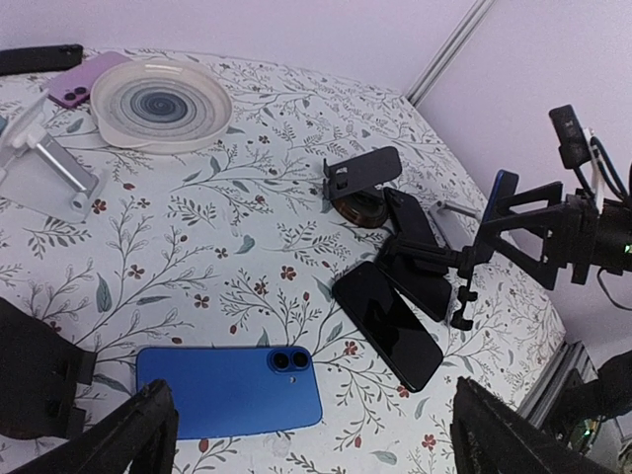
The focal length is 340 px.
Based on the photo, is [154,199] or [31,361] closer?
[31,361]

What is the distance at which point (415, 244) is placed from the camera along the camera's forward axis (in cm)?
38.8

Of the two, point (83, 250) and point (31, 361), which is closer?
point (31, 361)

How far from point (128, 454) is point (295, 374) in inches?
8.37

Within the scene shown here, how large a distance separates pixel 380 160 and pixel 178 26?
0.392m

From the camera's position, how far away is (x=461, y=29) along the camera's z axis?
2.197 feet

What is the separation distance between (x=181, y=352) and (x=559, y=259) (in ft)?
0.983

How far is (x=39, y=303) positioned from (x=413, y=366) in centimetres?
35.1

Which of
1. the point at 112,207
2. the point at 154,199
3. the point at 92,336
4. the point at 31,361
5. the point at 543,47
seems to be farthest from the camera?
the point at 543,47

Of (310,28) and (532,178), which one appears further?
(532,178)

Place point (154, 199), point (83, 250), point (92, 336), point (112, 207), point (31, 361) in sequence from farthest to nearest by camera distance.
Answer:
point (154, 199)
point (112, 207)
point (83, 250)
point (92, 336)
point (31, 361)

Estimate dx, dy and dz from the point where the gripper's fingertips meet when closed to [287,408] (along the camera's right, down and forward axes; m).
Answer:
(-0.020, 0.089, 0.150)

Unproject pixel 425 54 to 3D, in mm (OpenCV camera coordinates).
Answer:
(280, -442, 728)

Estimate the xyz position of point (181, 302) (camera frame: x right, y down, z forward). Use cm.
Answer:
(-11.0, 5.9, 26.3)

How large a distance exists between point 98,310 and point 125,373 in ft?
0.182

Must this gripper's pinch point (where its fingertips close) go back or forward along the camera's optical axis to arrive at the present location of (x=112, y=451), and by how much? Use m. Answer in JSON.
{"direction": "back", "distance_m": 0.037}

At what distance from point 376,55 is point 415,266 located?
51.6cm

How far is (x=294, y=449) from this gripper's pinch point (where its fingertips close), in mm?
183

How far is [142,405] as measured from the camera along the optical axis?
7.4cm

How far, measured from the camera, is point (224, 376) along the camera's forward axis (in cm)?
23.8

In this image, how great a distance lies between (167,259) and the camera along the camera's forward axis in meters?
0.279

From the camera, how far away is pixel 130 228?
27.8 centimetres

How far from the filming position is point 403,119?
2.312ft

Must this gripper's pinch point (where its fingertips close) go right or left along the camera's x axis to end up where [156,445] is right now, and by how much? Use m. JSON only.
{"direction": "left", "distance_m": 0.047}

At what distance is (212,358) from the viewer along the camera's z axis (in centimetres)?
24.2

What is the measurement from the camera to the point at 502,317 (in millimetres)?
452

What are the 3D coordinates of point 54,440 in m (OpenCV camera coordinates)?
(-0.177, 0.143, 0.153)
